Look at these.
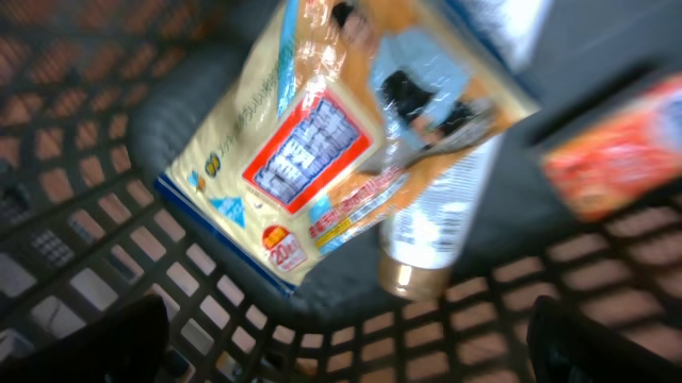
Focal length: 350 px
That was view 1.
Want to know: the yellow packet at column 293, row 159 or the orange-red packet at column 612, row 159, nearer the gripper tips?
The yellow packet
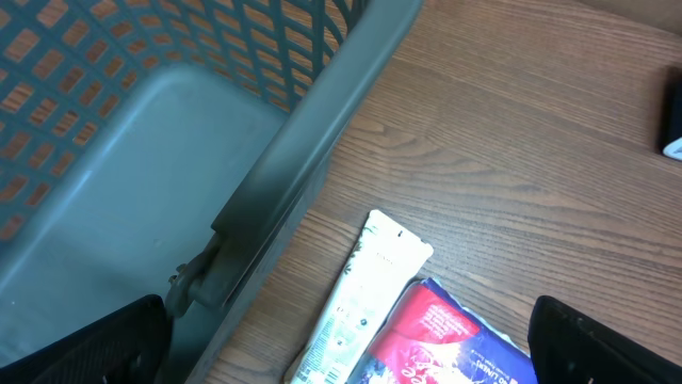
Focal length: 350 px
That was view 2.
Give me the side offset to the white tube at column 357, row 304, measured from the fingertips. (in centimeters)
1.5 centimeters right
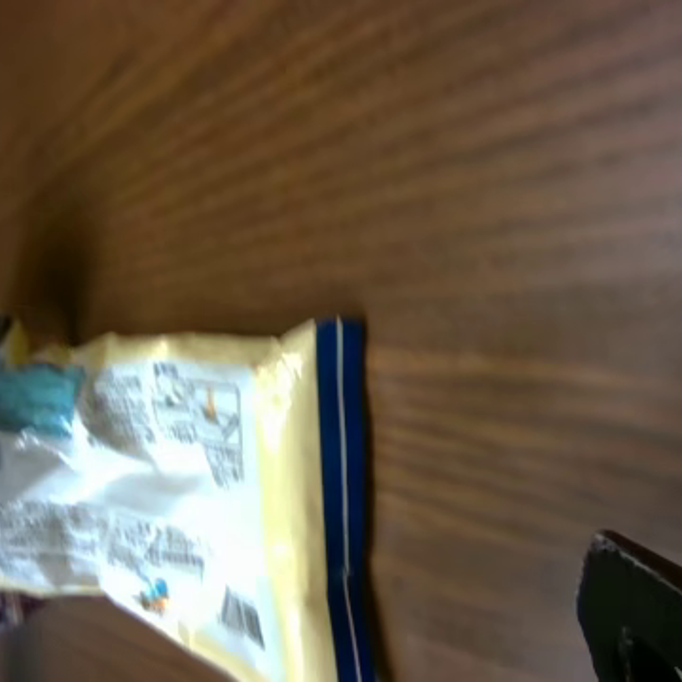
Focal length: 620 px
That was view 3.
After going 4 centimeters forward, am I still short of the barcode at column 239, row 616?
Yes
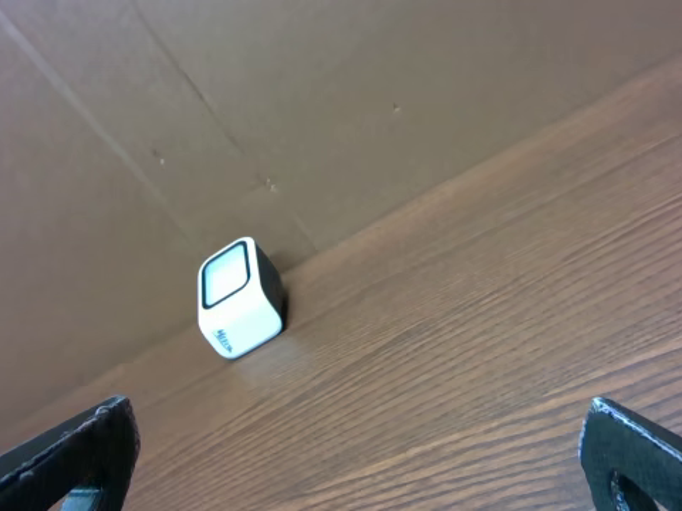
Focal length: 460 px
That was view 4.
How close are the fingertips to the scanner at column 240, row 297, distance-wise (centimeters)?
44.4 centimeters
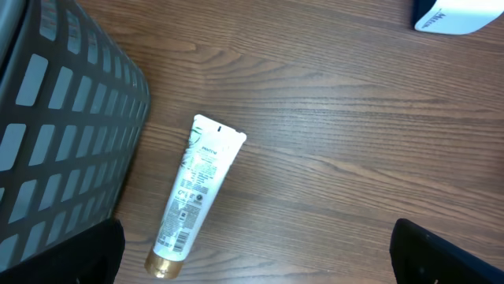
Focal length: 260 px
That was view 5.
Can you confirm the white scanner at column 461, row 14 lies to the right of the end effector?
Yes
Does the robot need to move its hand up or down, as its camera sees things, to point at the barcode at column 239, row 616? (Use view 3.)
Down
